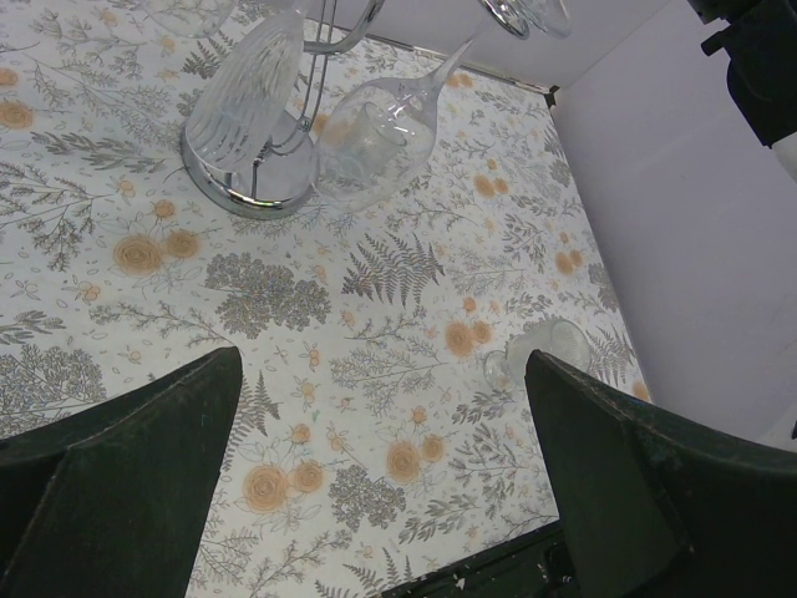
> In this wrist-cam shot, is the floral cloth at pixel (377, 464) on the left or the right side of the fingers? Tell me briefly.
For the floral cloth, it's left.
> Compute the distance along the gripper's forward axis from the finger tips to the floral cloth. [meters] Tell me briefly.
Something like 0.108 meters.
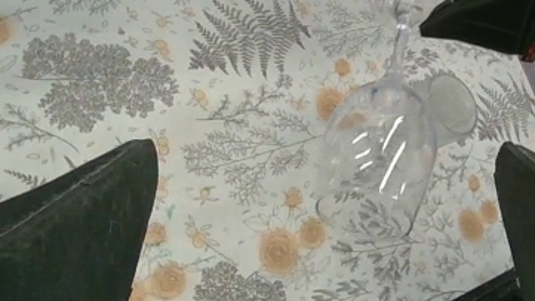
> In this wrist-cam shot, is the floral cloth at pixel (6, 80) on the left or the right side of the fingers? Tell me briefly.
For the floral cloth, it's left.
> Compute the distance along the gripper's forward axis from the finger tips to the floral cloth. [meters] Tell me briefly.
Something like 0.214 meters.
